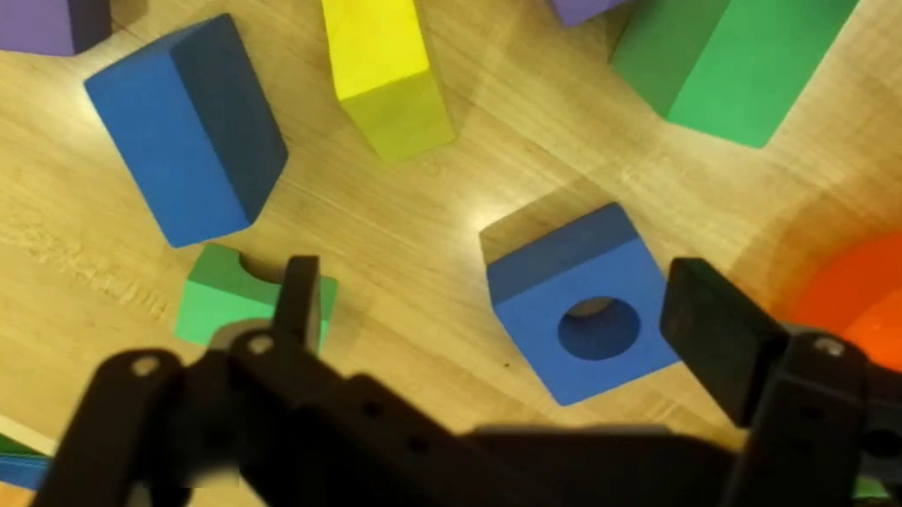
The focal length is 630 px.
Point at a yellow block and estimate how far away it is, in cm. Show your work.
Location: (386, 81)
Endpoints: (331, 59), (422, 33)
Size in pixels = sqrt((422 - 331)**2 + (59 - 33)**2) = 95 px
Actual size ~ 3.8 cm
Depth = focal length * actual size / size in pixels = 630 * 3.8 / 95 = 25.2 cm
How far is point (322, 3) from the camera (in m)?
0.261
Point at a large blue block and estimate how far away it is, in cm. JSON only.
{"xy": [179, 98], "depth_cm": 22.7}
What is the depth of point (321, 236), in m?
0.339
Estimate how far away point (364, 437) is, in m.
0.083
